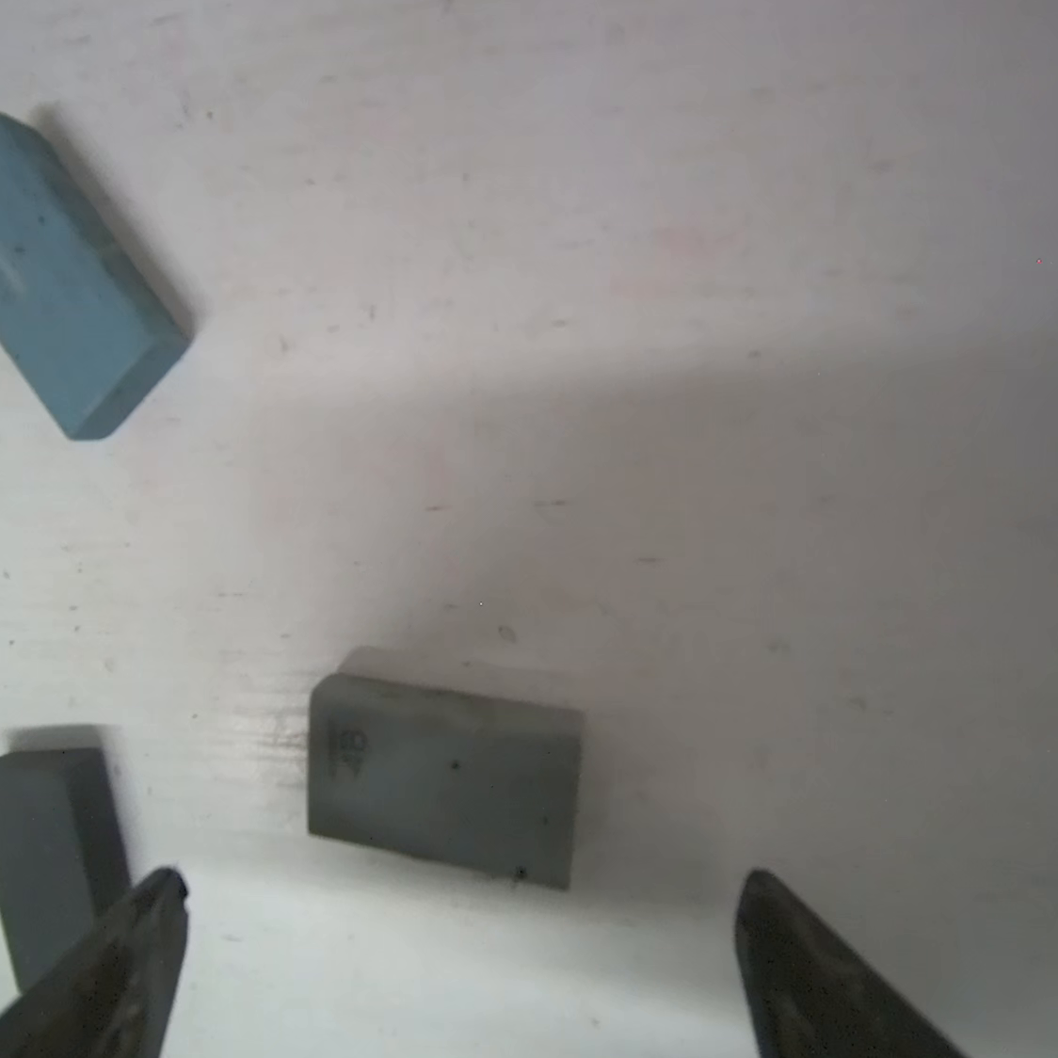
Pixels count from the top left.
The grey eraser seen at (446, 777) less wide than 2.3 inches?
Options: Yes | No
Yes
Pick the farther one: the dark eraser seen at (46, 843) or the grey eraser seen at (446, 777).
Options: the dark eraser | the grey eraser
the dark eraser
